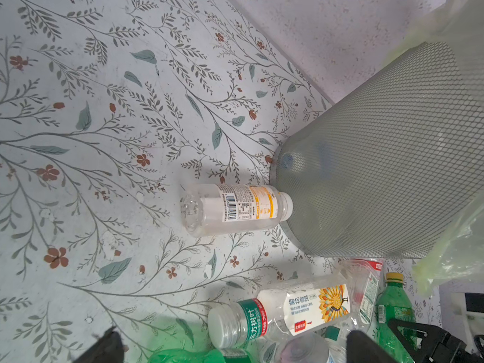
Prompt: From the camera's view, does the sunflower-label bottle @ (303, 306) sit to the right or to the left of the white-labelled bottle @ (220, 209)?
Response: right

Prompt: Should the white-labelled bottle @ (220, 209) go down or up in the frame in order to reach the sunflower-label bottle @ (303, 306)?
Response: down

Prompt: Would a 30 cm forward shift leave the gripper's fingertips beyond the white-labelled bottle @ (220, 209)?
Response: yes

